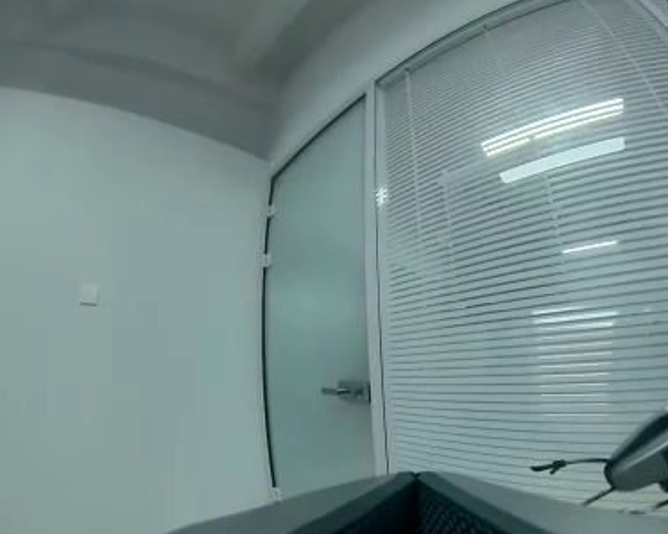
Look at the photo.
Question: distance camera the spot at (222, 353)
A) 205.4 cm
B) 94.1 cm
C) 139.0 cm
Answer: C) 139.0 cm

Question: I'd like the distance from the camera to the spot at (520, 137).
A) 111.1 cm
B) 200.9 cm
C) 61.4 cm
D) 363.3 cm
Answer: C) 61.4 cm

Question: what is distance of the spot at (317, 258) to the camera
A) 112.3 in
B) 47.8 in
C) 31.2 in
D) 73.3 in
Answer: B) 47.8 in

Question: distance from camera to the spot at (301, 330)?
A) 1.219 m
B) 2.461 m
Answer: A) 1.219 m

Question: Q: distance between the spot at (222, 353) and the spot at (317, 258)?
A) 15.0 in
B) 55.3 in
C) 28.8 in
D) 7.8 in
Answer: C) 28.8 in

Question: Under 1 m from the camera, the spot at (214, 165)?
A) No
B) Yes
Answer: A) No

